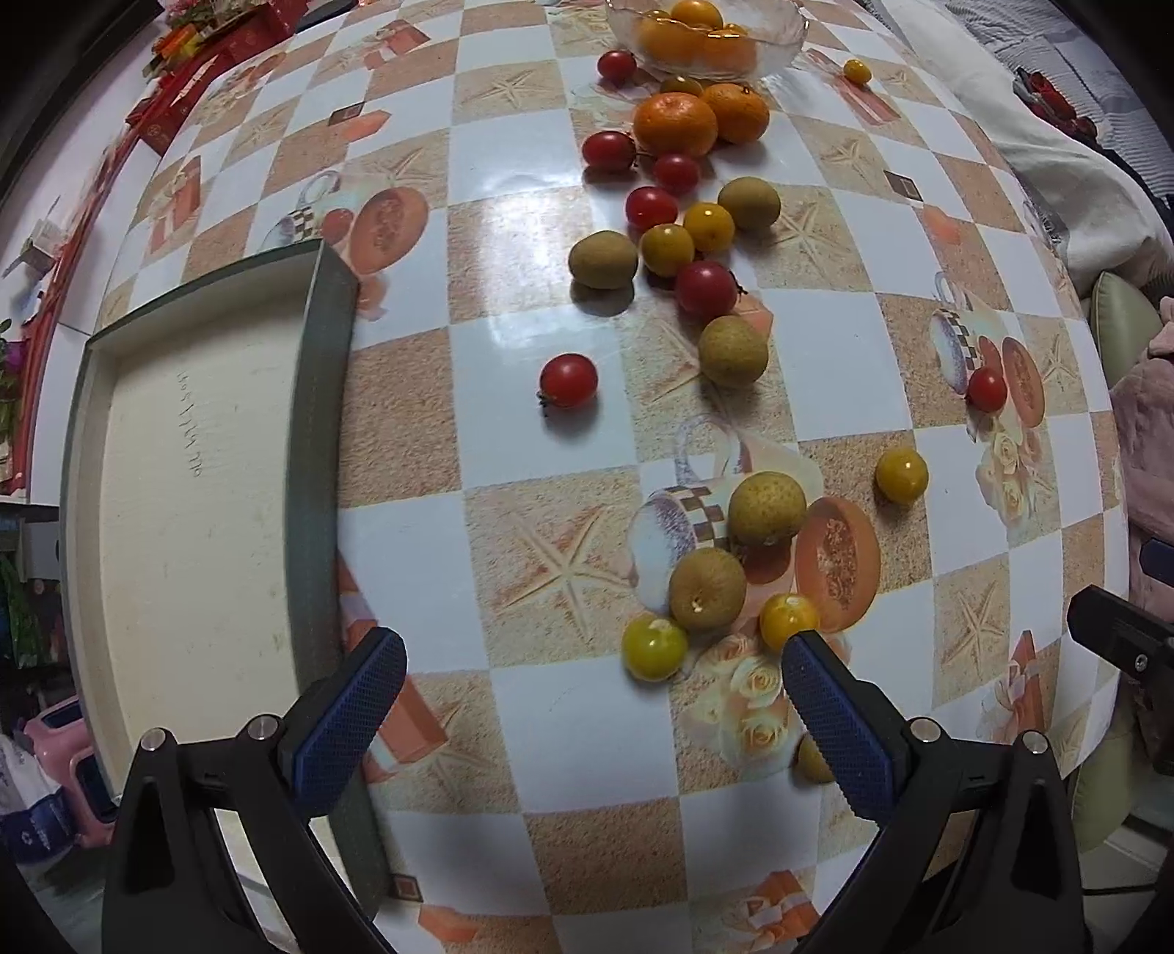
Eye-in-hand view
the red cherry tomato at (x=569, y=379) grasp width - 1.9cm
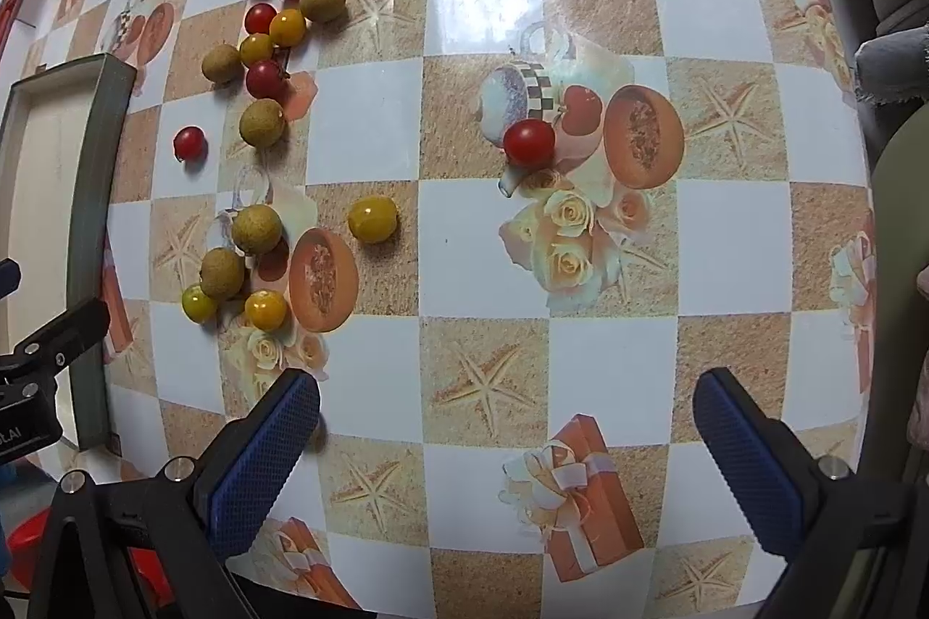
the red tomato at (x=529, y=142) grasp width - 2.3cm
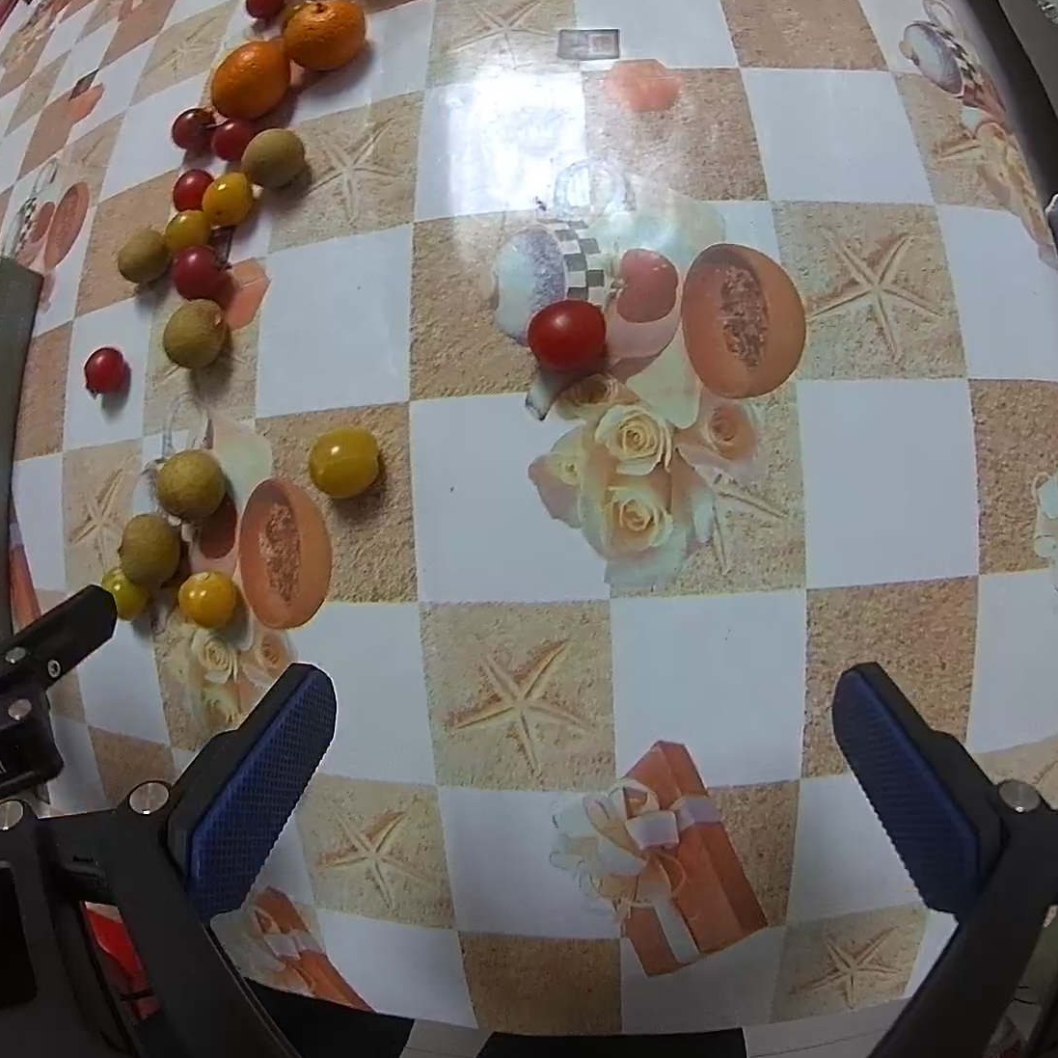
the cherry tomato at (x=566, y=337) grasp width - 2.3cm
